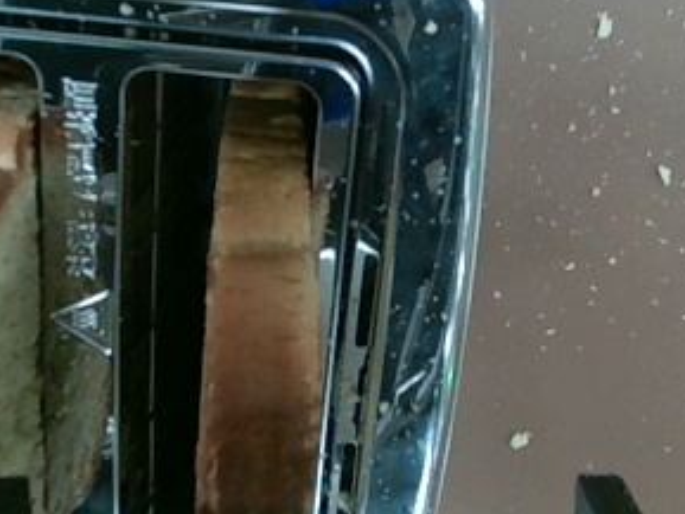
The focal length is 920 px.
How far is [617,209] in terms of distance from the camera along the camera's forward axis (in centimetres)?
36.9

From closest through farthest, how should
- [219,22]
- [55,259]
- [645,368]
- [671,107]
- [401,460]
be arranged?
[219,22] < [55,259] < [401,460] < [671,107] < [645,368]

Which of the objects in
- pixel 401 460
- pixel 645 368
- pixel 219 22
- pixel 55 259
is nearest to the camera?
pixel 219 22

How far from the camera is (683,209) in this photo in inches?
14.48

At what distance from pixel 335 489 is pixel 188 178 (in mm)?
73

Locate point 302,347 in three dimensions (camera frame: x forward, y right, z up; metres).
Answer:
(0.145, -0.006, -0.014)

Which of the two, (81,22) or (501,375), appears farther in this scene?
(501,375)

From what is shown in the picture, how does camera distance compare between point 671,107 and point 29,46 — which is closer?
point 29,46

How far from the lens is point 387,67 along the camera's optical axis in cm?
16.2

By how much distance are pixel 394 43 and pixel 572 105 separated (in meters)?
0.21

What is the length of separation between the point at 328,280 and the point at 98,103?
0.180 feet

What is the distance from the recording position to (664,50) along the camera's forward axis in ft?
1.12

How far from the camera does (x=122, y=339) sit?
7.53 inches

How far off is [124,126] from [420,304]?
0.220ft

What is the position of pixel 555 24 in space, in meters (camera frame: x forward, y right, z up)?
(0.338, 0.081, 0.088)

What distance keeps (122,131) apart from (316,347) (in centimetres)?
5.8

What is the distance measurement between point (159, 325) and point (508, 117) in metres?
0.20

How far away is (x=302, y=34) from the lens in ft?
0.53

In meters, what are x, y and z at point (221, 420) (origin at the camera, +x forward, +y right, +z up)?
(0.141, -0.018, -0.024)

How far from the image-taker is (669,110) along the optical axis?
0.35 m

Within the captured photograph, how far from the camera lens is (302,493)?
14.6 cm

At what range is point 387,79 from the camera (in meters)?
0.16

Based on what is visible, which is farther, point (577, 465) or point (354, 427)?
point (577, 465)
